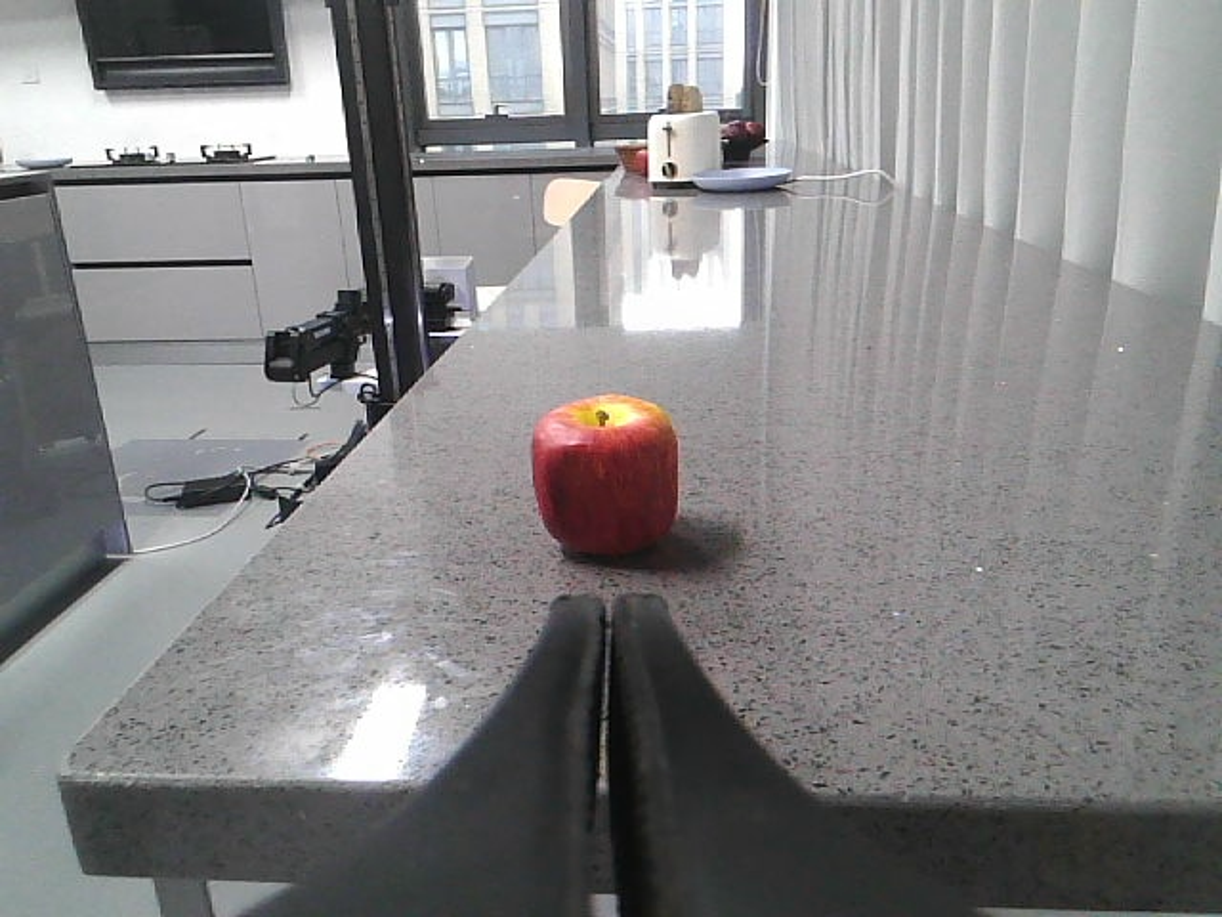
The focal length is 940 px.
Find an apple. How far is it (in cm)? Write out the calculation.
Location: (604, 474)
Opposite edges: (605, 394), (605, 556)
Size in pixels = 556 − 394 = 162 px
Physical size ≈ 7.6 cm
Depth = focal length × physical size ÷ size in pixels = 940 × 7.6 ÷ 162 = 44.1 cm
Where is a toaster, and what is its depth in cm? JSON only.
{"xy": [686, 144], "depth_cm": 216.5}
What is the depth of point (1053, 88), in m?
1.191
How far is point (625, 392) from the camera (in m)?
0.688
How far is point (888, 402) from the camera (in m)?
0.645
